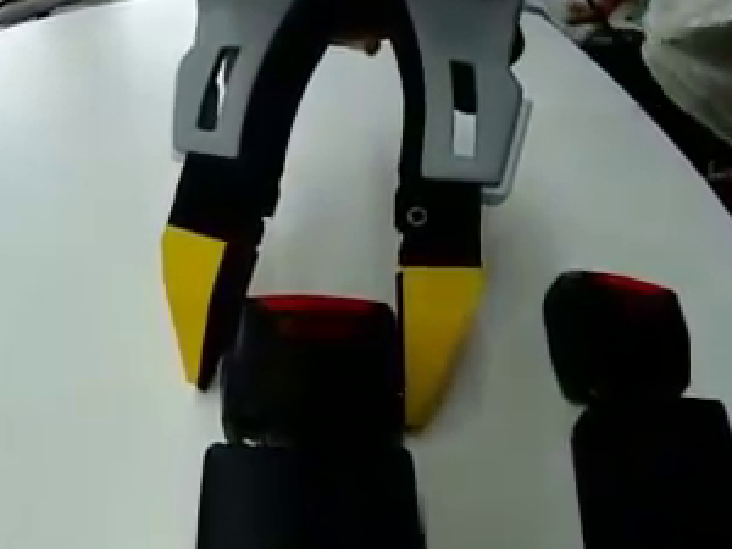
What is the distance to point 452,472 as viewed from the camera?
147 mm

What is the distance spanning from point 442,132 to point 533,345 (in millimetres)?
91

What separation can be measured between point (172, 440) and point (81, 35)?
1.522 ft

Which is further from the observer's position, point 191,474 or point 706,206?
point 706,206

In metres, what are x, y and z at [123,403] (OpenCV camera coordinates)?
(-0.079, 0.040, 0.150)

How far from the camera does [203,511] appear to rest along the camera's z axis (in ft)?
0.338

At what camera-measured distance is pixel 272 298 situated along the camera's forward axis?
5.91 inches

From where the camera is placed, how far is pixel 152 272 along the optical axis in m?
0.194

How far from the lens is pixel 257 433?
130mm

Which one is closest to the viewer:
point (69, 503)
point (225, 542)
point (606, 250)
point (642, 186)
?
point (225, 542)

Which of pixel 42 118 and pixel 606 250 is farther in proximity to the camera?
pixel 42 118

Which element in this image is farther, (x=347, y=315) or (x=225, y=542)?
(x=347, y=315)

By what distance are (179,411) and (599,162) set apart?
0.279 m

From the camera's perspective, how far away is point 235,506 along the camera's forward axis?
0.103 m

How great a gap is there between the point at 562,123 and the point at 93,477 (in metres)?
0.339

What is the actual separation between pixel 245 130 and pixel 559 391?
13.5cm

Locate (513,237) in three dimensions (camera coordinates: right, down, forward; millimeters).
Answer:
(67, -18, 230)

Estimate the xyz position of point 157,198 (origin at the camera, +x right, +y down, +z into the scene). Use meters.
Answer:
(-0.096, -0.038, 0.228)

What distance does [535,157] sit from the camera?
28.7 cm

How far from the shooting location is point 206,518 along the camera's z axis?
0.101 meters

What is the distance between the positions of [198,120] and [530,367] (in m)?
0.139

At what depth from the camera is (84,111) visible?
0.297 metres

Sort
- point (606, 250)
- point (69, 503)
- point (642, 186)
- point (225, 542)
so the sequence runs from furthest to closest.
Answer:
1. point (642, 186)
2. point (606, 250)
3. point (69, 503)
4. point (225, 542)
